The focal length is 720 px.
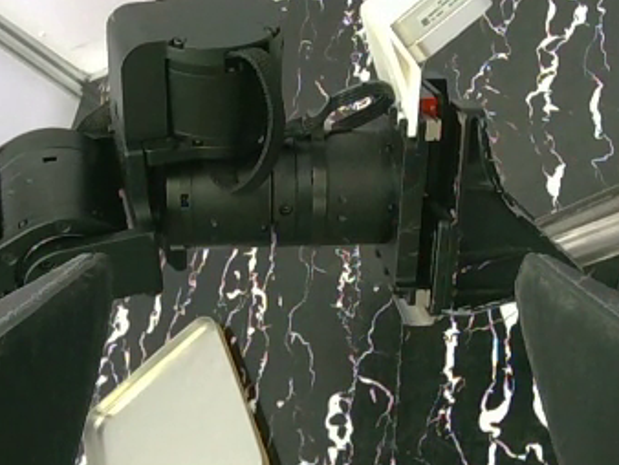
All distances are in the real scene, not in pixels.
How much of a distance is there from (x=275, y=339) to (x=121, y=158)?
1.221 ft

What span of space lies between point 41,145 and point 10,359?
23.1cm

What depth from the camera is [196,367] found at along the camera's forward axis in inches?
27.17

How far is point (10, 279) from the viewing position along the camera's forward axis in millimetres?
292

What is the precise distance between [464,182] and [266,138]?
8.9 cm

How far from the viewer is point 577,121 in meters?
0.559

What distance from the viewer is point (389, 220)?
331 mm

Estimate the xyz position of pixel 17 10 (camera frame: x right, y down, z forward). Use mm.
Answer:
(-425, -324, 1024)

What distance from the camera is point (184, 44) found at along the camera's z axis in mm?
266

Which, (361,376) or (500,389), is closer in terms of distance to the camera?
(500,389)

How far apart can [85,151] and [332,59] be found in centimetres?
49.6

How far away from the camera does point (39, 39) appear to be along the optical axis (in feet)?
3.518

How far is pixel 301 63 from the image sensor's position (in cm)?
80.2

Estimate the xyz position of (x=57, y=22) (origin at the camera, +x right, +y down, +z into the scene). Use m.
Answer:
(-0.371, -0.309, 1.038)

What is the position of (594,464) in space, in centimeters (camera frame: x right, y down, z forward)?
(4.3, 3.5, 11.0)

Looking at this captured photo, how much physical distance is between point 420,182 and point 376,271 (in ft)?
1.007

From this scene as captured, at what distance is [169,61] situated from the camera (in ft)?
0.885

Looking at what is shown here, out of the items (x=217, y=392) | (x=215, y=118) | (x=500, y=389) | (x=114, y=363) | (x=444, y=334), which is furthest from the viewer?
(x=114, y=363)

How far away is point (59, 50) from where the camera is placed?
1.096 meters

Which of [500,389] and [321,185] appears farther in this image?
[500,389]

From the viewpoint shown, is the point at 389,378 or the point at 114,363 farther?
the point at 114,363

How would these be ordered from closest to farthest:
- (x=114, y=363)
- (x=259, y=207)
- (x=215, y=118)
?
1. (x=215, y=118)
2. (x=259, y=207)
3. (x=114, y=363)

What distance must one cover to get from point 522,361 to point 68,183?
34.2 centimetres
